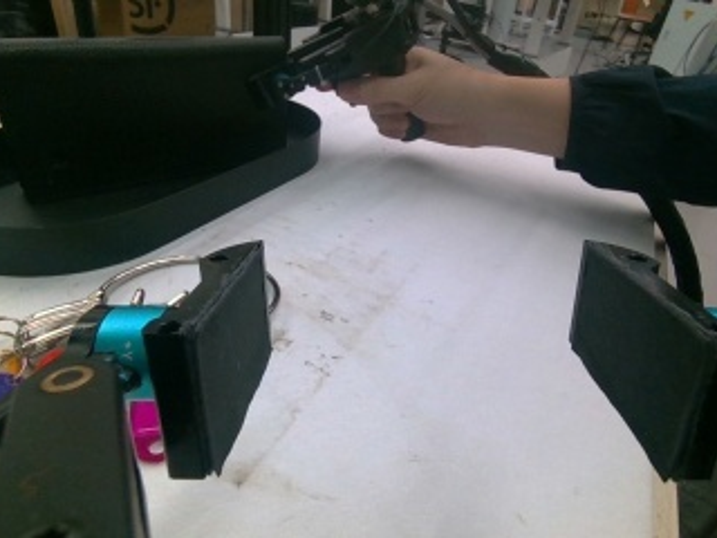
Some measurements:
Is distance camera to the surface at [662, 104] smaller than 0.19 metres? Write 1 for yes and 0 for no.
0
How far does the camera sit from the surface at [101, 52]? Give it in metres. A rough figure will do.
0.30 metres
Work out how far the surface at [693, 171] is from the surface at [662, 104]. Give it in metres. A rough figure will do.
0.06 metres
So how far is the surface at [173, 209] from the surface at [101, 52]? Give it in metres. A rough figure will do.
0.10 metres
